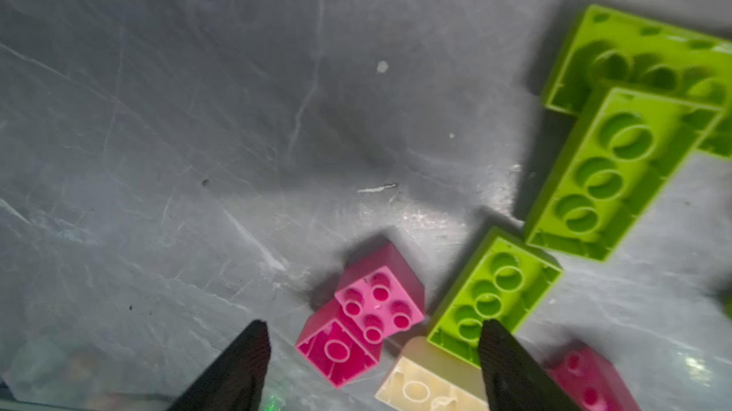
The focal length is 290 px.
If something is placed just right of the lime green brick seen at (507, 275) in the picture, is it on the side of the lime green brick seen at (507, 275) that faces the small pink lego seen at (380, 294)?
no

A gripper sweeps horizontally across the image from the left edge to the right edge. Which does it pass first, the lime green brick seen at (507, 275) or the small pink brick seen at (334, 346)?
the small pink brick

